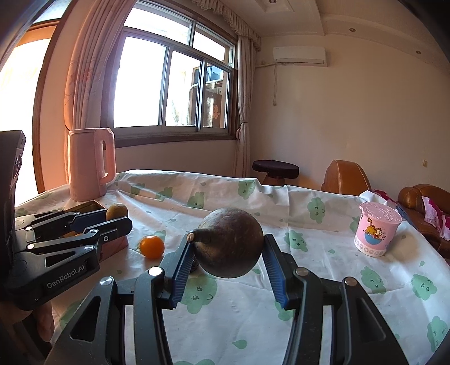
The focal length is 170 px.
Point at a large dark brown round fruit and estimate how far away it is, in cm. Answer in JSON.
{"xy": [228, 240], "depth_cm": 9.6}
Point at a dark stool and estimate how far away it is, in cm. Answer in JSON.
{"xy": [277, 170], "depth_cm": 191.7}
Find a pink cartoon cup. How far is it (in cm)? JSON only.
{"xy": [366, 238], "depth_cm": 23.9}
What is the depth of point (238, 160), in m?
2.38
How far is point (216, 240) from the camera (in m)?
0.10
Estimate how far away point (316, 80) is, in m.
1.77
